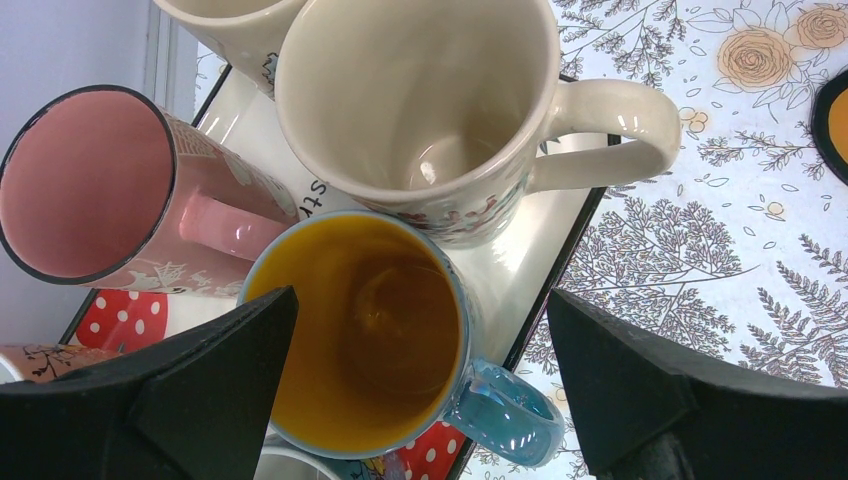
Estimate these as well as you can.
I'm aiming for the blue cup @ x=348, y=255: left or right from here? left
How far off is the tray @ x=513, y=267 from the hand's fingertips in inches? 5
how much distance between gripper fingers and the pink cup @ x=139, y=210
Give it in inches. 7
What's the distance from my viewpoint to the blue cup @ x=348, y=255 in inches? 8
